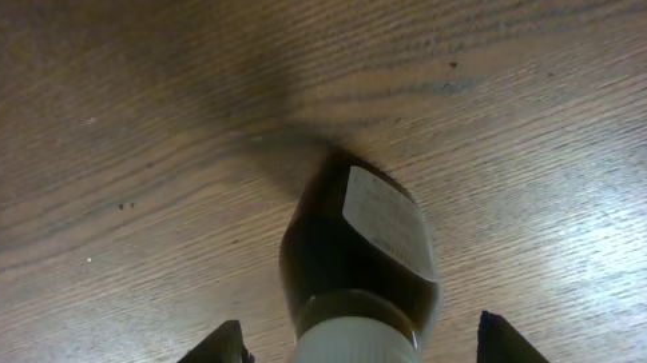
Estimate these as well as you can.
What's the camera's distance to the point at (600, 356), in cm?
19.3 centimetres
Depth check: which is nearer the camera, the point at (534, 6) or the point at (536, 196)?
The point at (534, 6)
distance camera the point at (68, 338)
In cm, please.
22.6 centimetres
